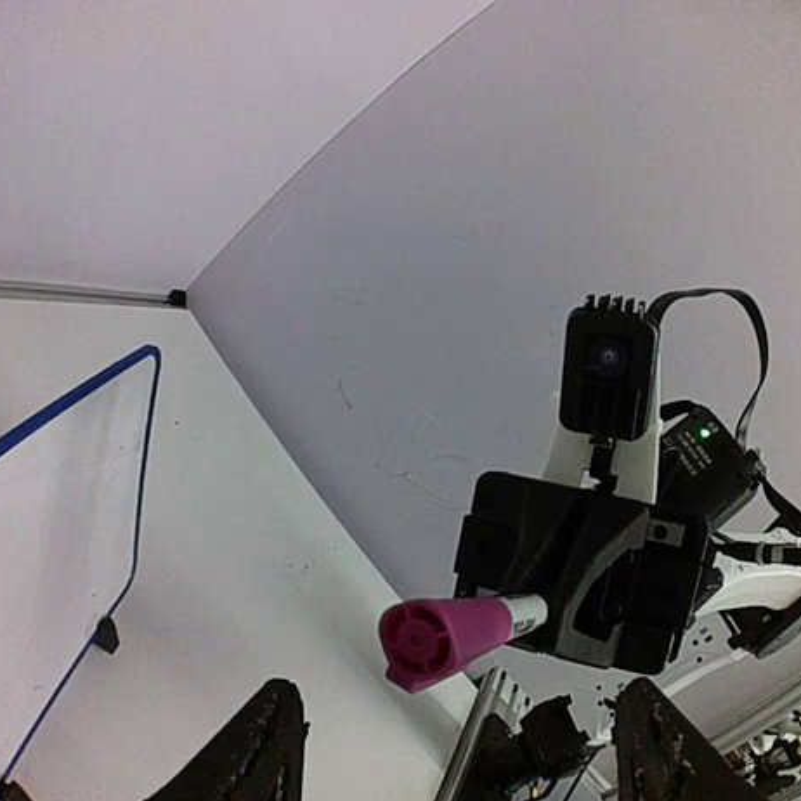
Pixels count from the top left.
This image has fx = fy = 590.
Input: The small white whiteboard at 35,520: how far in front of the fingers, along the direction the hand points? Give it in cm. Format: JSON
Output: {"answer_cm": 12.5}
Input: How far is the small white whiteboard at 35,520 displaced sideways from the gripper fingers? Give it in cm. Format: JSON Use signs: + is right.
Output: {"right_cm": -21.4}
